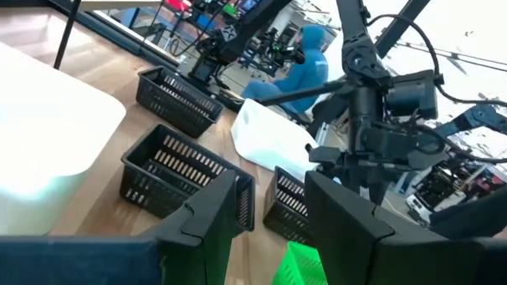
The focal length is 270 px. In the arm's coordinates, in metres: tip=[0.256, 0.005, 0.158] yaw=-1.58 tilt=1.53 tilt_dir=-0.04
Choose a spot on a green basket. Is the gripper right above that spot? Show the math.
Green basket: at (307, 272)
Going straight down, the gripper lands: below the image
Gap right in the image ~ 0.167 m
Gap up in the image ~ 0.145 m
Image right, in the arm's axes = (cos(yaw), sin(yaw)) = (cos(-1.58), sin(-1.58)) = (-0.009, -1.000)
Image up, in the arm's axes = (-sin(yaw), cos(yaw)) = (1.000, -0.009)
Move = gap right * image right + gap up * image up = 0.167 * (-0.009, -1.000) + 0.145 * (1.000, -0.009) = (0.143, -0.168) m
Goal = tip + move = (0.256, 0.005) + (0.143, -0.168) = (0.399, -0.163) m
Distance to move = sqrt(0.143**2 + (-0.168)**2) = 0.221 m
Lined up (within 0.02 m)? 0.221 >= 0.02, so no
